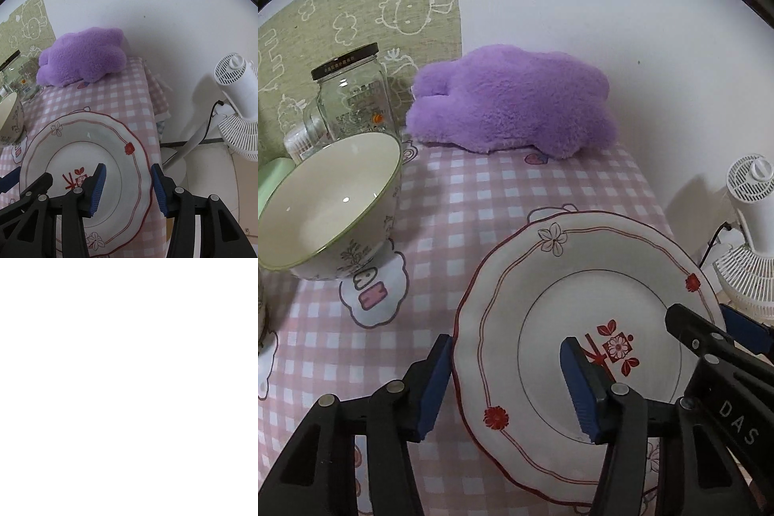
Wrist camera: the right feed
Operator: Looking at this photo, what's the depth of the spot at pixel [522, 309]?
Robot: Estimated at 139 mm.
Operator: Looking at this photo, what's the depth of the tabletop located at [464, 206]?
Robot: Estimated at 196 mm.
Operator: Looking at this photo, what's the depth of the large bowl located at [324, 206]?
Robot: Estimated at 152 mm.
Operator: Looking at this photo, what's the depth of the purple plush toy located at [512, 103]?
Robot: Estimated at 195 mm.
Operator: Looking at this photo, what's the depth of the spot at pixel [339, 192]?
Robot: Estimated at 155 mm.
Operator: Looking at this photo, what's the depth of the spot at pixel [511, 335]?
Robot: Estimated at 131 mm.
